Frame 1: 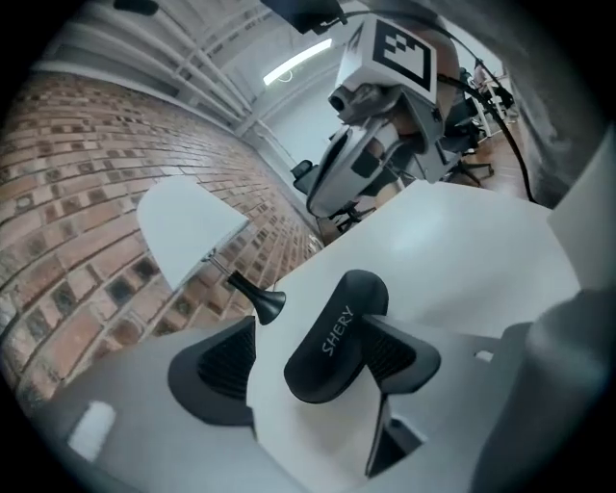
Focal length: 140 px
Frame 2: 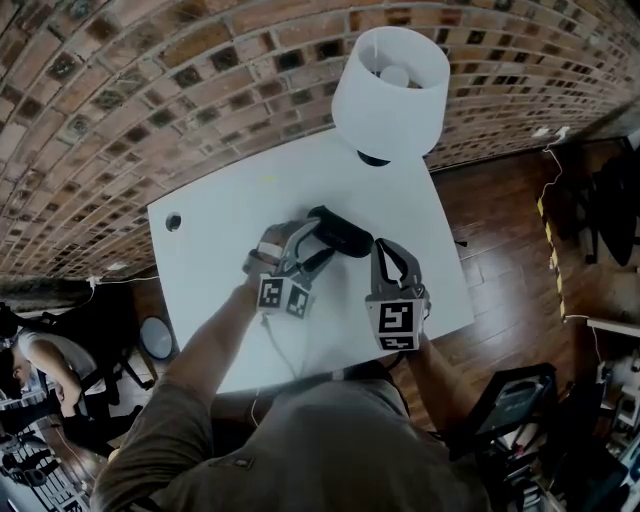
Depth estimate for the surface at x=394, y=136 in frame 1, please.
Approx. 90 mm.
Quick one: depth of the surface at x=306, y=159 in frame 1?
Approx. 2786 mm.
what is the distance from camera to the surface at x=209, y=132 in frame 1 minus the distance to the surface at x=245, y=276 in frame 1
Approx. 551 mm.
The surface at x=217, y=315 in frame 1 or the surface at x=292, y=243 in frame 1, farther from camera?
The surface at x=292, y=243 in frame 1.
